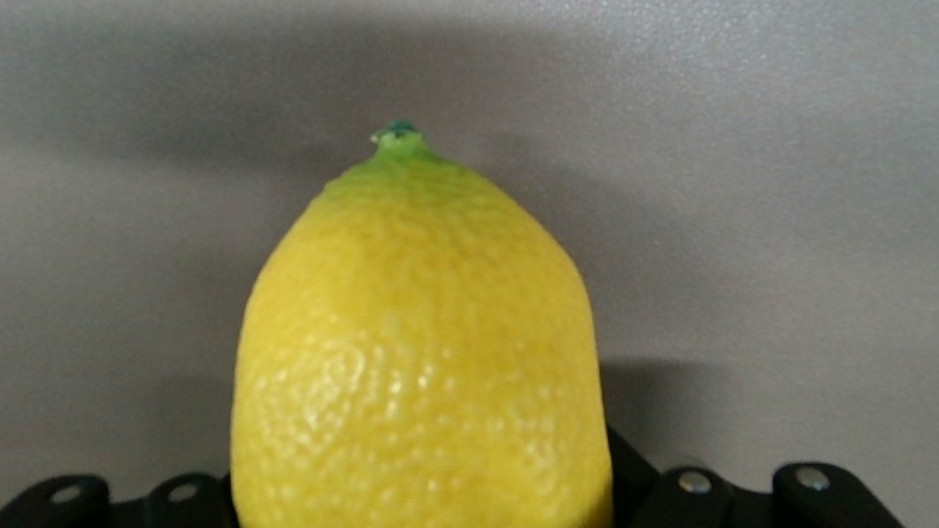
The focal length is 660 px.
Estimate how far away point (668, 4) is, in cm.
13.3
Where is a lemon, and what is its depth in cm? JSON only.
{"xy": [418, 420], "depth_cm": 8.1}
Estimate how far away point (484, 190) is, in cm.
10.3
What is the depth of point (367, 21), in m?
0.134
